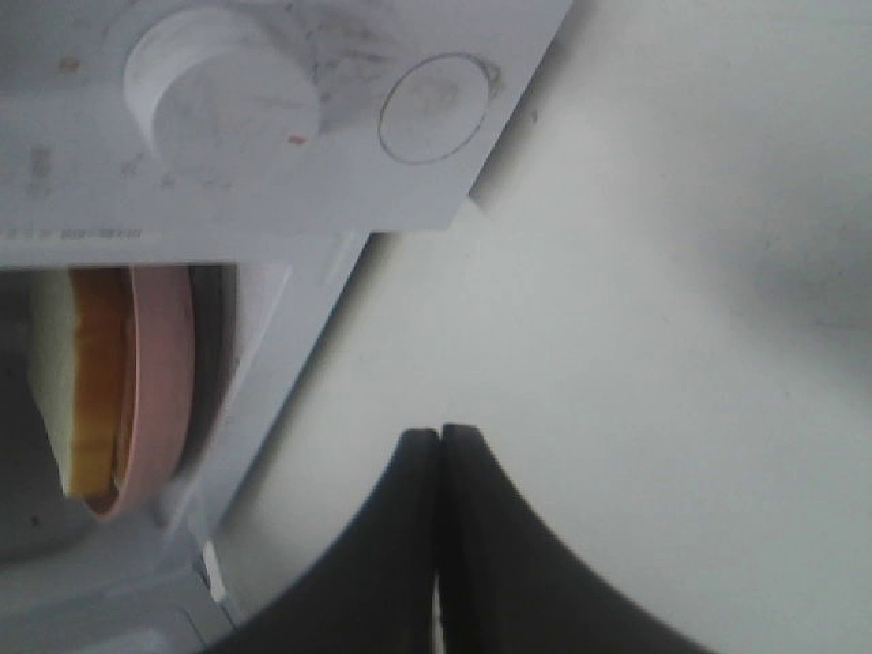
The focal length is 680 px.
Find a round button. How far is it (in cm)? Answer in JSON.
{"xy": [432, 105], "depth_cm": 18.8}
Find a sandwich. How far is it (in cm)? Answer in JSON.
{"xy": [68, 382], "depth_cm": 32.0}
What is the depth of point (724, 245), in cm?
17.9
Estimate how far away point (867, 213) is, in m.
0.153
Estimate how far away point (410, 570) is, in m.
0.075
